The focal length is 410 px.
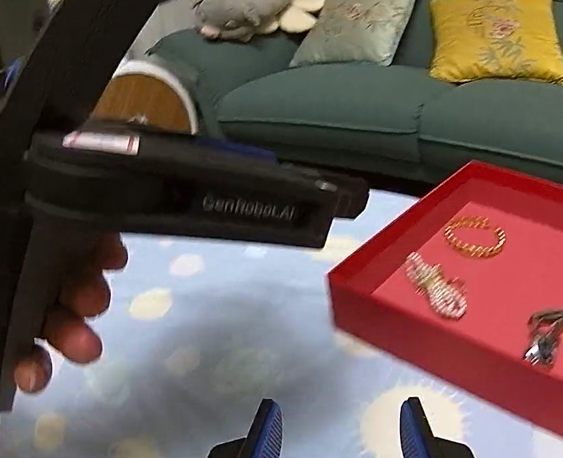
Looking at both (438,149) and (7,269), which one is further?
(438,149)

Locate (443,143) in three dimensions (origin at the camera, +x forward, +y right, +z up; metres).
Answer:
(0.883, 0.364, 0.207)

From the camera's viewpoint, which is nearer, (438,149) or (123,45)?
(123,45)

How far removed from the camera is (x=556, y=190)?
0.33 m

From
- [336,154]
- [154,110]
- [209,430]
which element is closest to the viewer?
[209,430]

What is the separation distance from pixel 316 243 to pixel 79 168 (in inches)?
2.76

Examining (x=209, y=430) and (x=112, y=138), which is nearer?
(x=112, y=138)

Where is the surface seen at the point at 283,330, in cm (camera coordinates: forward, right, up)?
(30.3, 0.1, -7.6)

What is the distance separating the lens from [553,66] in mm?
939

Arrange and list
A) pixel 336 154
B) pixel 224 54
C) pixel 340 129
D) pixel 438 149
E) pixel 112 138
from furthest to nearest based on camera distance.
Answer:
pixel 224 54 > pixel 336 154 > pixel 340 129 > pixel 438 149 > pixel 112 138

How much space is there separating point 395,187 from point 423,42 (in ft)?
1.77

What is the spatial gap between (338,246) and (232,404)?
192mm

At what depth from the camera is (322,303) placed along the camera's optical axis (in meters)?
0.32

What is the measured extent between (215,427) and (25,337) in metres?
0.16

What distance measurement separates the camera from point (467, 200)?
413mm

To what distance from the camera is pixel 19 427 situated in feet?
0.84

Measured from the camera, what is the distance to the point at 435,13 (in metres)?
1.20

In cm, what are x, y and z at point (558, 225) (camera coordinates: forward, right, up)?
(34.4, 27.3, 1.4)

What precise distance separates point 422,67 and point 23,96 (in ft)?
4.66

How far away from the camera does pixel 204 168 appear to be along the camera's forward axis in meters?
0.10

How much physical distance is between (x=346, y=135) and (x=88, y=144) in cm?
101.2

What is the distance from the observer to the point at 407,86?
1.03m

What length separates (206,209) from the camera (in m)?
0.10
